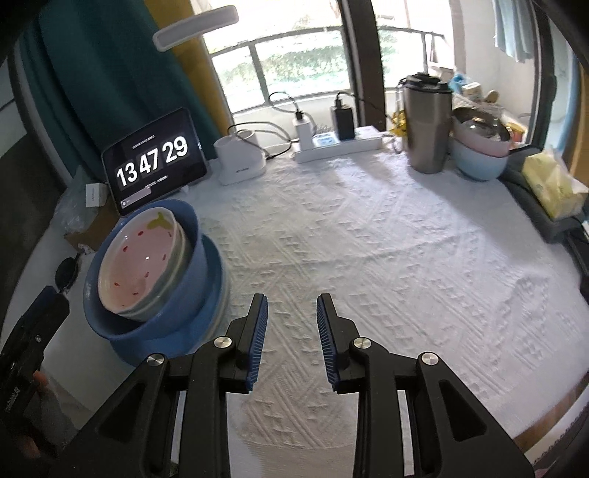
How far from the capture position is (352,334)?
0.278ft

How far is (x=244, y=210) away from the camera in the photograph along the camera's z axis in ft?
1.19

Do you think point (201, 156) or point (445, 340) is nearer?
point (445, 340)

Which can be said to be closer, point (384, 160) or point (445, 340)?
point (445, 340)

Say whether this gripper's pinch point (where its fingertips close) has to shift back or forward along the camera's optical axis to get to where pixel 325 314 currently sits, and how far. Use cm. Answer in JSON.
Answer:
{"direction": "back", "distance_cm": 2.8}

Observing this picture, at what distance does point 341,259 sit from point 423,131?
244mm

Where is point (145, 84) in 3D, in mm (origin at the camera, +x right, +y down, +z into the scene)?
(-319, -342, 331)

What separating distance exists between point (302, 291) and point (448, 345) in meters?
0.17

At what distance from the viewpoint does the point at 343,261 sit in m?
0.26

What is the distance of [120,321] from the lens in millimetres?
176

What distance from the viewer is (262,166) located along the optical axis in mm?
432

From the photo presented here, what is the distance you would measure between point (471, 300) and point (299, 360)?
193 mm

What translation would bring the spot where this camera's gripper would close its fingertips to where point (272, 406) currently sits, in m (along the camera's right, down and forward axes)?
(-0.018, 0.115, 0.037)

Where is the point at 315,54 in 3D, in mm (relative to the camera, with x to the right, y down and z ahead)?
(200, -1539, 1407)

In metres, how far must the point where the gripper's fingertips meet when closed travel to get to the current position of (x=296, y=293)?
0.12

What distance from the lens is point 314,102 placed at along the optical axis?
1.65 metres

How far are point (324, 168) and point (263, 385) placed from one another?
35.6cm

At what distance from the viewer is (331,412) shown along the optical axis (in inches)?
6.03

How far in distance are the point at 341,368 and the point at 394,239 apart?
0.23 metres

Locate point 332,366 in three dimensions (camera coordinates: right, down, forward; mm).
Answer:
(15, 47, 74)

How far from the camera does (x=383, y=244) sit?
0.857 feet

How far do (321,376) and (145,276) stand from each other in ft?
0.73

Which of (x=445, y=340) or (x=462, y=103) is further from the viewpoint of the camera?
(x=462, y=103)

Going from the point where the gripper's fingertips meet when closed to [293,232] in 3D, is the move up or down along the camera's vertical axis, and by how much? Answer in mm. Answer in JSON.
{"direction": "up", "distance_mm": 47}

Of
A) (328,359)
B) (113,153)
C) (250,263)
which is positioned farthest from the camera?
(113,153)

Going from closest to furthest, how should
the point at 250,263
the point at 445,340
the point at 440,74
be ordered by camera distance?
the point at 445,340 < the point at 250,263 < the point at 440,74

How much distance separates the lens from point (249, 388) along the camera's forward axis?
66 mm
